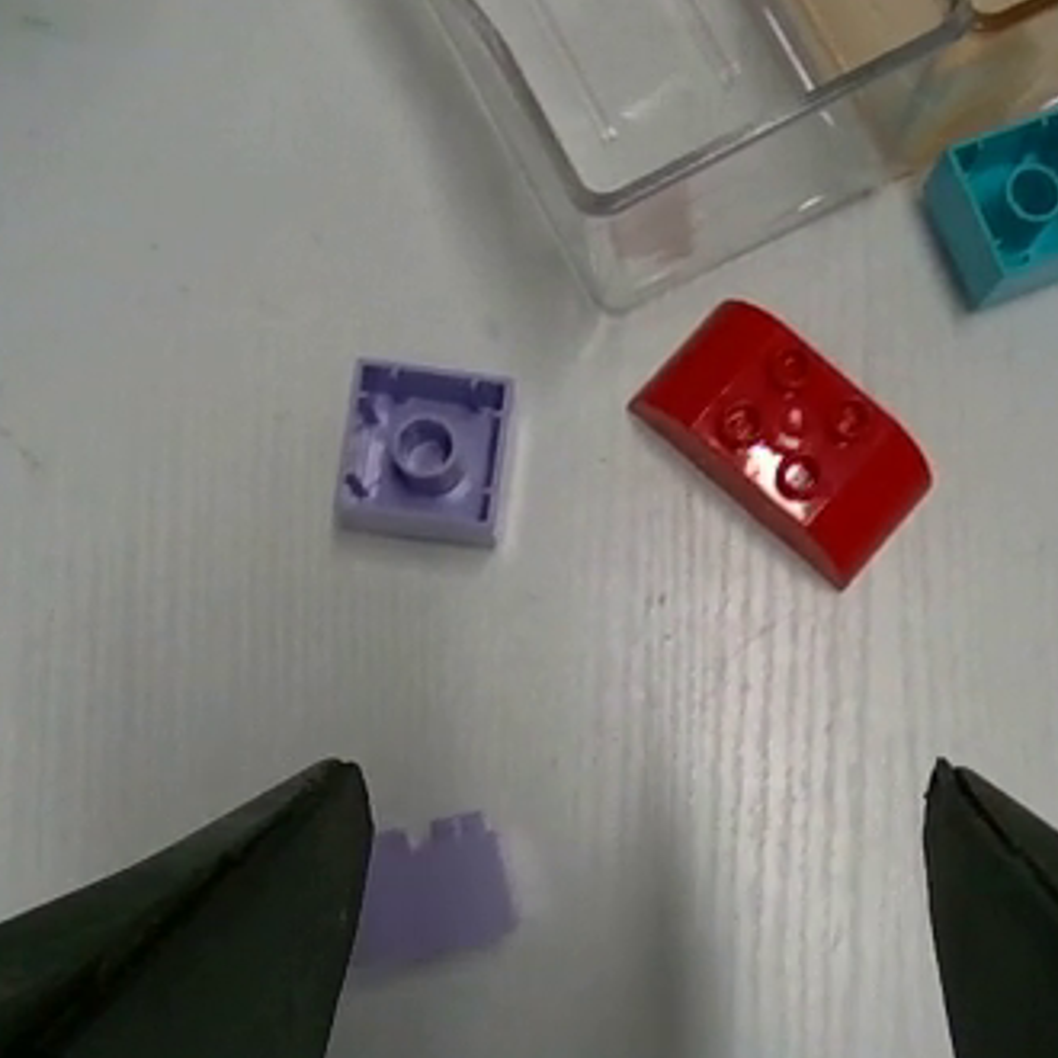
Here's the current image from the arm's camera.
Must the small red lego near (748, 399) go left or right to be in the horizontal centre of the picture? Left.
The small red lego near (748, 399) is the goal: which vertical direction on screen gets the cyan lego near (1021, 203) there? Down.
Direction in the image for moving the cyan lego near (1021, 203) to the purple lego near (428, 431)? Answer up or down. Down.
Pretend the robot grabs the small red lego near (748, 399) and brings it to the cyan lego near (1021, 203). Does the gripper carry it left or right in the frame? Right.
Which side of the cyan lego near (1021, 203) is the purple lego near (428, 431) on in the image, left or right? Left.
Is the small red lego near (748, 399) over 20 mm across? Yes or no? Yes.
